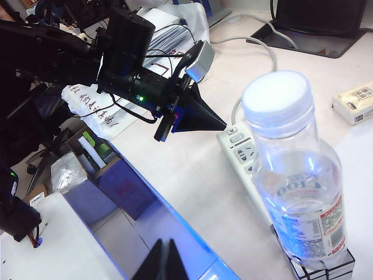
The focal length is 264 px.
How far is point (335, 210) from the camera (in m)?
0.198
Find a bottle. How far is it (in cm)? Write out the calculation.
Pixel: (297, 175)
Endpoints: (256, 187), (337, 155)
Span in pixels = √((337 - 256)² + (187 - 155)²) = 87 px
Physical span ≈ 6.1 cm
Distance = focal length × physical span / span in pixels = 264 × 6.1 / 87 = 18.5 cm
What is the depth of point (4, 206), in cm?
46.8
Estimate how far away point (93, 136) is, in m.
1.281
